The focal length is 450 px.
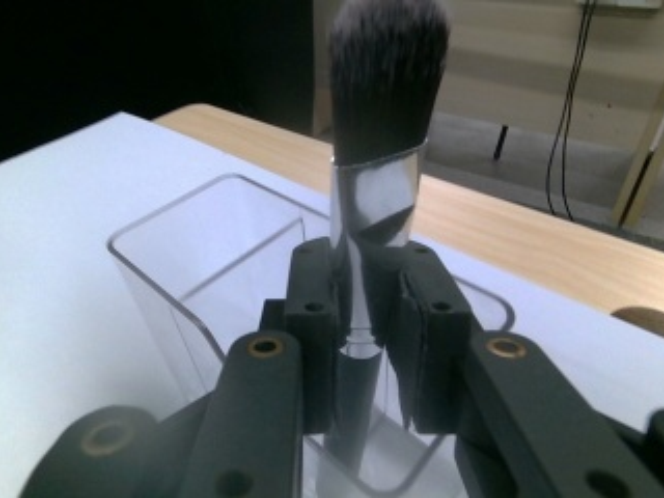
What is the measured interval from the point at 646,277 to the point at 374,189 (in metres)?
0.300

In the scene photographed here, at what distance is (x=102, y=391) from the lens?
9.02 inches

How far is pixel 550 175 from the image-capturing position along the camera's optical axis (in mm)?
1575

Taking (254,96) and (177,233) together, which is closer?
(177,233)

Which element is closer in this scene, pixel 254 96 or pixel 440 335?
pixel 440 335

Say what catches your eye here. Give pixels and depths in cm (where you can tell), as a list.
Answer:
- box [196, 281]
- silver ferrule [376, 208]: 7.6 cm

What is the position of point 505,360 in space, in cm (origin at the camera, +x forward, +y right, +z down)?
(6.7, 2.6, 1.6)

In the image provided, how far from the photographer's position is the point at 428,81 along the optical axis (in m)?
0.066

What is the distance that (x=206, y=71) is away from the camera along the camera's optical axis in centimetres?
99.9

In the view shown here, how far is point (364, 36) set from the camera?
0.062 m

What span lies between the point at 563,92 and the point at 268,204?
4.142 ft

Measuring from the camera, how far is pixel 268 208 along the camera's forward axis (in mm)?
183

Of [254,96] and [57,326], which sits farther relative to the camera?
[254,96]

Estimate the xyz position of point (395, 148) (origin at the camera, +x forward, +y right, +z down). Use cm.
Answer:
(7.1, 1.0, -1.6)

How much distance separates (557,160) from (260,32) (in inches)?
44.23

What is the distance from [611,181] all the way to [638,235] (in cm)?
28.1

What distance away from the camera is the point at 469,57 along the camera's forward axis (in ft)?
4.232

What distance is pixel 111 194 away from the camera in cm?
37.9
